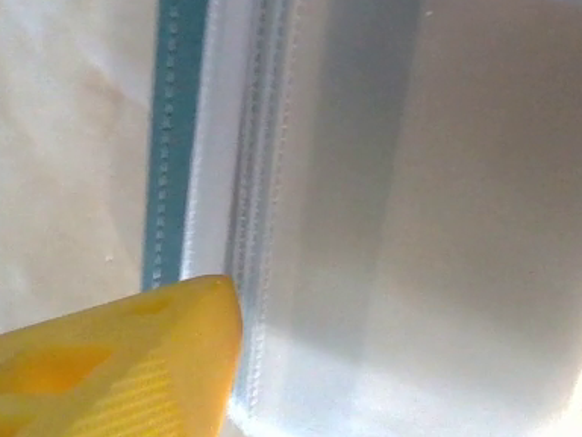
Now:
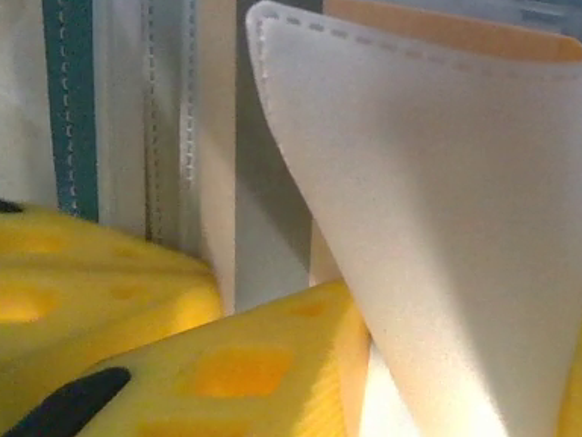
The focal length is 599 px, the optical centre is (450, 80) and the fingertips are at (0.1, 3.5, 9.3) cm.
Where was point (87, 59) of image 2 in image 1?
[197, 29]
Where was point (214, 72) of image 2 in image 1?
[320, 53]
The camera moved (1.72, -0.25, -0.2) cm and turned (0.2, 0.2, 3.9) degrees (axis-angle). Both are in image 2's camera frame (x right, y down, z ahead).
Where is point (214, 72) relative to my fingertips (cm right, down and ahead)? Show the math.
Same point in image 1: (320, 53)
Lens distortion: small
Without the rotation = (320, 53) rotated by (-0.2, -0.2, -3.9) degrees = (316, 64)
Shift in x = 316 - 214 = 102 px
Pixels from centre = 316 - 450 = -134 px
Depth = (focal length * move right - pixels from centre * move ahead) / shift = (599 * 1.72 - (-134) * (-0.2)) / 102 = (1030.28 - 26.8) / 102 = 1003.48 / 102 = 9.8 cm
Right of the camera = (x - centre x) * depth / focal length = (214 - 450) * 9.8 / 599 = -3.9 cm
Down from the camera = (y - centre y) * depth / focal length = (72 - 80) * 9.8 / 599 = -0.1 cm
Offset = (right, down, depth) - fingertips = (-3.9, -0.1, 9.8) - (0.1, 3.5, 9.3) = (-4.0, -3.6, 0.5) cm
Is that point where the fingertips would close? no
